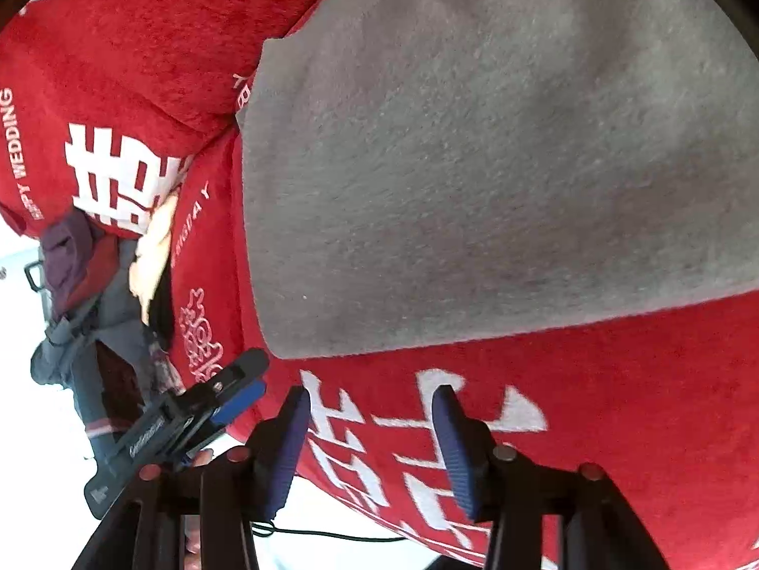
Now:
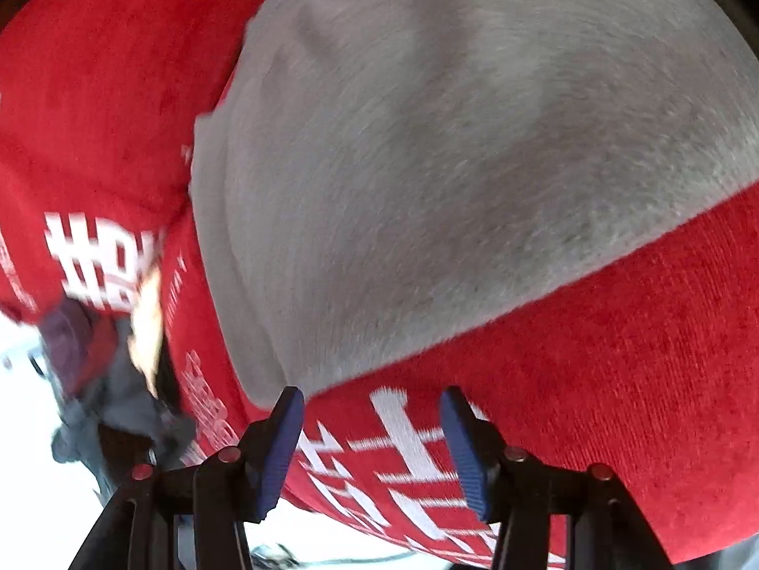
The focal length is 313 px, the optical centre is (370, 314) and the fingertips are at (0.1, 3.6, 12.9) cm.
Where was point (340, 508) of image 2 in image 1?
[334, 480]
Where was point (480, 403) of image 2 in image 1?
[541, 401]
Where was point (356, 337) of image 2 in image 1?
[443, 300]
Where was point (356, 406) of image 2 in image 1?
[399, 379]
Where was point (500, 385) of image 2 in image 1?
[571, 388]
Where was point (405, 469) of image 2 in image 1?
[431, 455]
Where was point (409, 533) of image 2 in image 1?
[407, 518]
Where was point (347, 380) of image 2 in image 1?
[400, 348]
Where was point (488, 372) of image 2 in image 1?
[563, 372]
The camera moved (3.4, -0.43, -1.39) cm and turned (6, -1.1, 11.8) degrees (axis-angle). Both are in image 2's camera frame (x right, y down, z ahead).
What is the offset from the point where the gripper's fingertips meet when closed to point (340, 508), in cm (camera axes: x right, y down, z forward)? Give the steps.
Match in image 1: (334, 480)
Lens distortion: too large to triangulate
Depth ≈ 25.2 cm
Right of the camera ≈ -2.9 cm
Down from the camera ≈ 18.2 cm
From the fingertips = (right, down, depth) - fingertips = (-2.9, 18.2, 25.2) - (0.1, 3.6, 12.9) = (-3.0, 14.6, 12.3) cm
Between the fingers? no
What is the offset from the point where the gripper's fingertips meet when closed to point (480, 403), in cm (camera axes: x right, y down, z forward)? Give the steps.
Match in image 1: (541, 401)
Lens distortion: too large to triangulate
Depth ≈ 11.7 cm
Right of the camera ≈ 4.4 cm
Down from the camera ≈ 3.6 cm
From the fingertips = (right, down, depth) - fingertips = (4.4, 3.6, 11.7) - (0.1, 3.6, 12.9) = (4.3, 0.0, -1.2) cm
Between the fingers? maybe
